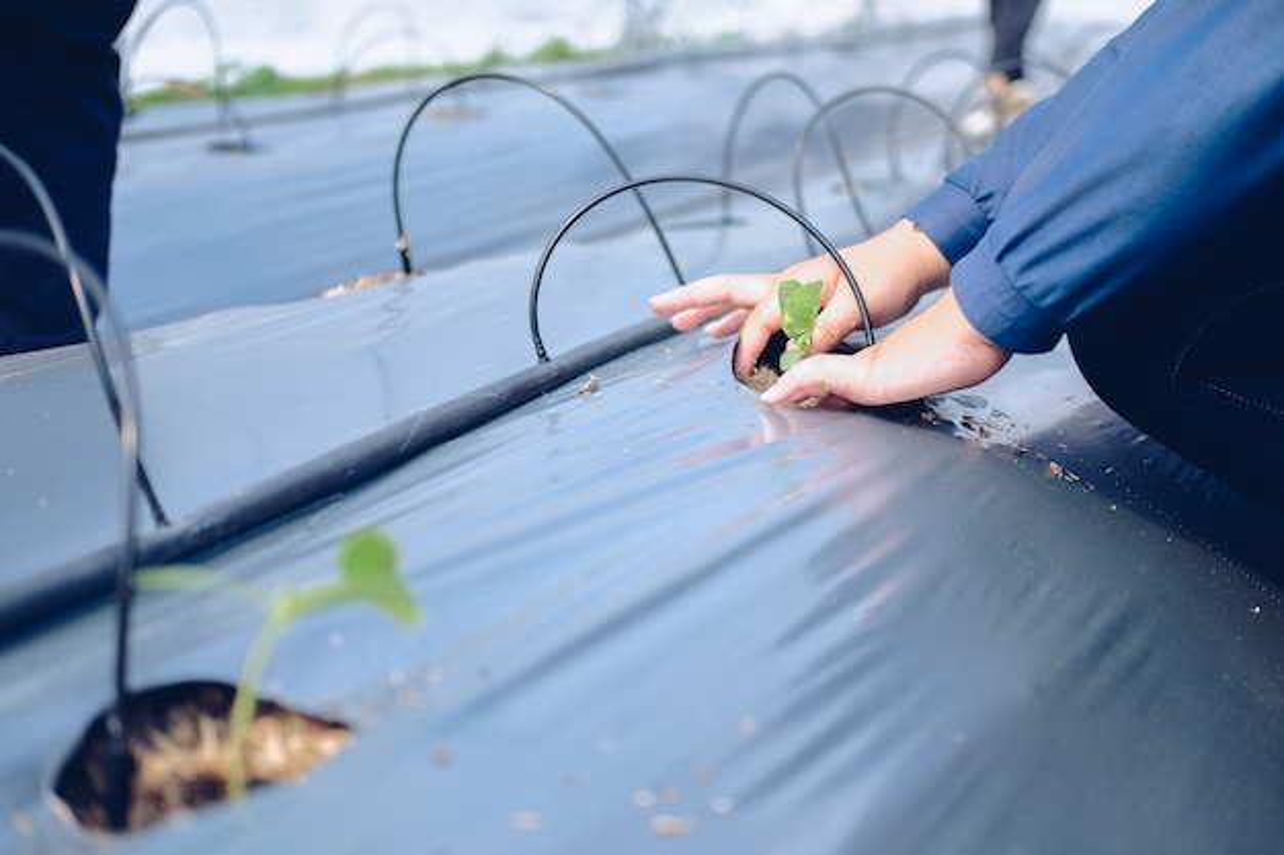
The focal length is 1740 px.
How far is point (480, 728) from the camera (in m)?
1.29
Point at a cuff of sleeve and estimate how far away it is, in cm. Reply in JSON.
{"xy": [1001, 306], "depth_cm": 162.2}
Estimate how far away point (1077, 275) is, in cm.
158.8
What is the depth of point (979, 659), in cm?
143.4
